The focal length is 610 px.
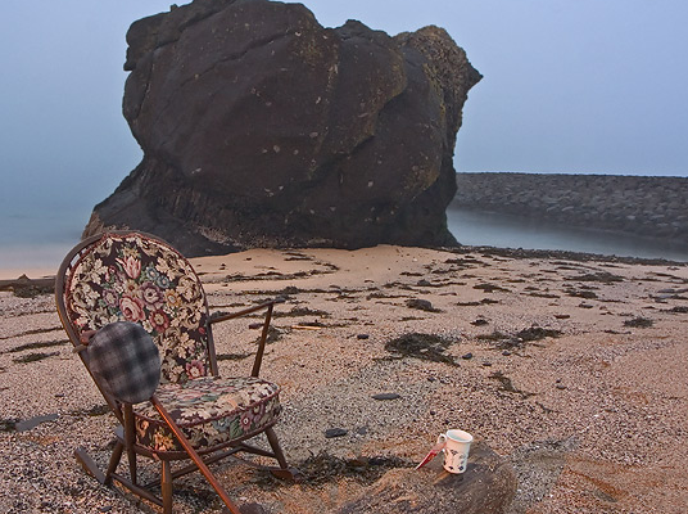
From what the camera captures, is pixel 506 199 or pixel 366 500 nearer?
pixel 366 500

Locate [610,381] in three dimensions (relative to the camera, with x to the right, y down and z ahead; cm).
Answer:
(182, 84, 419)

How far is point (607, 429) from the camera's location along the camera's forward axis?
337 cm

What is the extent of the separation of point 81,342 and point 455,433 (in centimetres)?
148

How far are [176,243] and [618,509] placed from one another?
9252 mm

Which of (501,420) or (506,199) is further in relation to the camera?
(506,199)

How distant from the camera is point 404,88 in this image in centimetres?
1141

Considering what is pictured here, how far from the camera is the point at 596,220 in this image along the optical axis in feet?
96.7

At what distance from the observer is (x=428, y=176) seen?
11498 mm

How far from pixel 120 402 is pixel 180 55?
31.4 feet

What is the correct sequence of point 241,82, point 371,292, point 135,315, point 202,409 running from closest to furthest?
point 202,409 → point 135,315 → point 371,292 → point 241,82

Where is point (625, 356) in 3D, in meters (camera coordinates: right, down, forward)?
(2.19, 0.77, 4.77)

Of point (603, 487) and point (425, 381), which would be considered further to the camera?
point (425, 381)

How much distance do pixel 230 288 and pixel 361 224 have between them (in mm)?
4185

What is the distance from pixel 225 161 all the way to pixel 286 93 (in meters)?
1.54

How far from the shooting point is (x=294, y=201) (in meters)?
10.8

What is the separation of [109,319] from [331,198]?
8.36m

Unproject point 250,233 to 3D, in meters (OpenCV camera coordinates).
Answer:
(-1.67, -0.43, 10.90)

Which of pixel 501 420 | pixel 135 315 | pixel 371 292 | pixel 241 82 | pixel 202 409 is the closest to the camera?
pixel 202 409

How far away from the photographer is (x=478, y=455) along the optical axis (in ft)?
7.71

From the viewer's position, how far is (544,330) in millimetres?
5576

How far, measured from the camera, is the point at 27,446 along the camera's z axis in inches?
114

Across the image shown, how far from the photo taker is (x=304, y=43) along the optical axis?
1020cm
